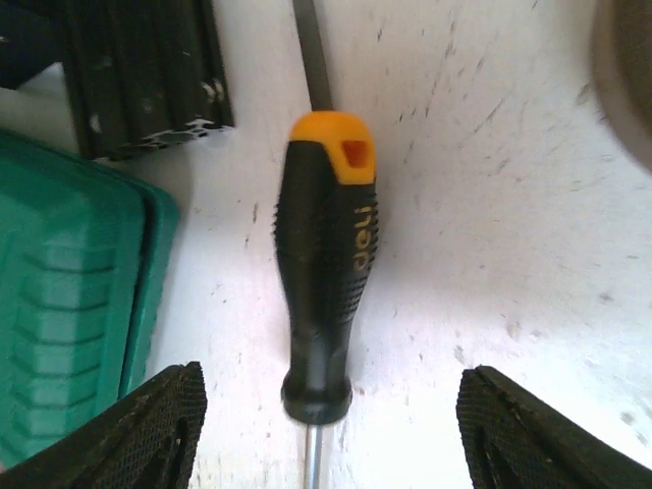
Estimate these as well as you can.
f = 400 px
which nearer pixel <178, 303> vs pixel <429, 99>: Pixel <429, 99>.
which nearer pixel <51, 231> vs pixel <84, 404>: Pixel <51, 231>.
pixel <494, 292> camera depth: 0.12 m.
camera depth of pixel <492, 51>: 0.11 m.
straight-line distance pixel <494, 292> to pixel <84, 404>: 0.15 m.
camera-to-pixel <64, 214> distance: 0.12 m.
